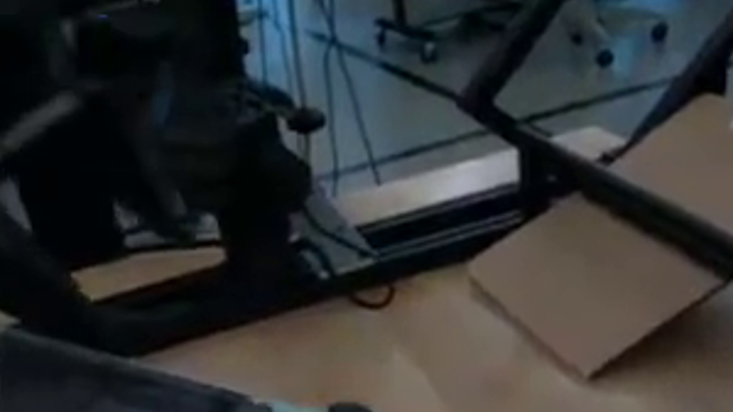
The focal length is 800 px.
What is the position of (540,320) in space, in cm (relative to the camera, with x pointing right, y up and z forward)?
(11.5, -7.8, 56.1)

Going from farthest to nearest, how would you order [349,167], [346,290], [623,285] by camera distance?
[349,167], [346,290], [623,285]

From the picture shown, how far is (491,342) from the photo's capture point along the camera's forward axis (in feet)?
1.836

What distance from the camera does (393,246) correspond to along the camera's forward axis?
2.147 ft

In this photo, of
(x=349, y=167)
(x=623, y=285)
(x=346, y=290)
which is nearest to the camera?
(x=623, y=285)

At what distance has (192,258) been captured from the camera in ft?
2.244

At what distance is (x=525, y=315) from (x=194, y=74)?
11.07 inches

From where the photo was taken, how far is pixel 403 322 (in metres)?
0.596

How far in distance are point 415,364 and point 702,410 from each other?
0.169 meters

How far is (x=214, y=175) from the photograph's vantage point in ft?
1.824

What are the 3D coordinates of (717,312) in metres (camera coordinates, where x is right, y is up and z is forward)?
(0.225, -0.072, 0.563)

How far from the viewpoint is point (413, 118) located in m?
2.902

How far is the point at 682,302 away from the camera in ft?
1.698

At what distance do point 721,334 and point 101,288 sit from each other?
0.466 m

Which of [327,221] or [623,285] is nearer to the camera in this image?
[623,285]

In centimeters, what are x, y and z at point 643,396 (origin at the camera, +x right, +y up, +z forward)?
(16.0, -11.3, 49.2)

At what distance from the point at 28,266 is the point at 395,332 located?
0.342 meters

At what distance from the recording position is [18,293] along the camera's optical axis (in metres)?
0.282

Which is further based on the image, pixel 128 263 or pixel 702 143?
pixel 128 263

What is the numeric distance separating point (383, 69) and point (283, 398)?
2902 mm

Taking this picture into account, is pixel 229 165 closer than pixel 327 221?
Yes

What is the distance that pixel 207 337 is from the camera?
0.610 m

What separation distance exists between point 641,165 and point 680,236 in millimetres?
84
